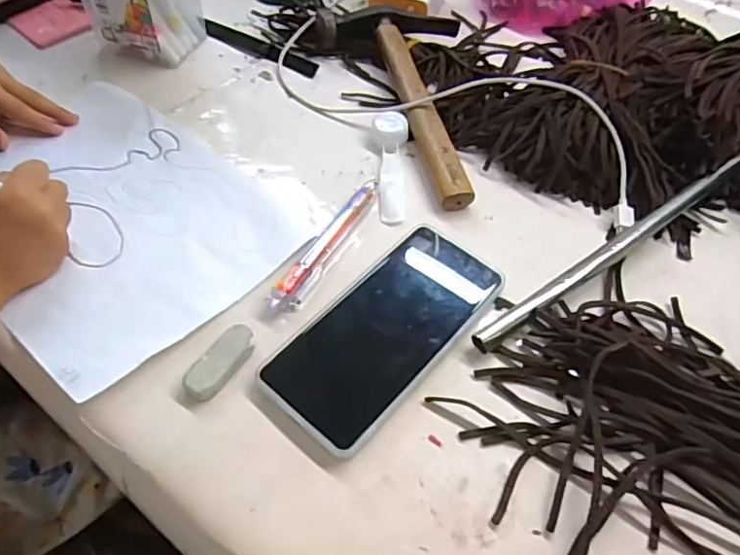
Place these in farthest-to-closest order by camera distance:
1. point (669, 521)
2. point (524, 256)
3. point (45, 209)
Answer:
point (524, 256) > point (45, 209) > point (669, 521)

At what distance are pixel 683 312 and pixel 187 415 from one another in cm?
32.6

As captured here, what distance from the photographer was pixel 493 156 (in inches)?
17.87

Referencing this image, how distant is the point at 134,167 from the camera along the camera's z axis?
0.44 meters

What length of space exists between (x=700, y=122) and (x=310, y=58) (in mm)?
338

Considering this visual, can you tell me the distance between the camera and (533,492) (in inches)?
12.22

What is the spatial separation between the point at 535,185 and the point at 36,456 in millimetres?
449

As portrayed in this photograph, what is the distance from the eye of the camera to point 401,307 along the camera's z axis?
367 mm

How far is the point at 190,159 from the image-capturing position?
17.76 inches

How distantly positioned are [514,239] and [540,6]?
28.8 cm

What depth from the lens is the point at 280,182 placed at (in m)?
0.44

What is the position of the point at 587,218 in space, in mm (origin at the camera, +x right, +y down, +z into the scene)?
(167, -46, 433)

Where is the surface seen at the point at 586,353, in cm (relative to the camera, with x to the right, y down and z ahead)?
(12.8, 4.5, 33.4)

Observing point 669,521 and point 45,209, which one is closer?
point 669,521

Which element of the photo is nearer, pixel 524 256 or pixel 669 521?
pixel 669 521

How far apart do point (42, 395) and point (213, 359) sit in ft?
0.34

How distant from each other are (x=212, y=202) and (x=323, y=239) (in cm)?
9.3

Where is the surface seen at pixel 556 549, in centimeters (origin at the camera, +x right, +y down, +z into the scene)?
(9.6, 14.1, 29.3)

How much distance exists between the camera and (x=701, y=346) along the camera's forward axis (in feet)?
1.20

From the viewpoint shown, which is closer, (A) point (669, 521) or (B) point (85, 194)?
(A) point (669, 521)

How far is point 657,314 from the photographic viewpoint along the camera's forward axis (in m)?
0.38

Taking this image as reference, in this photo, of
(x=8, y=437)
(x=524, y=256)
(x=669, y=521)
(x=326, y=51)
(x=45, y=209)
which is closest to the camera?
(x=669, y=521)

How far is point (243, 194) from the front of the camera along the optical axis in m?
0.43
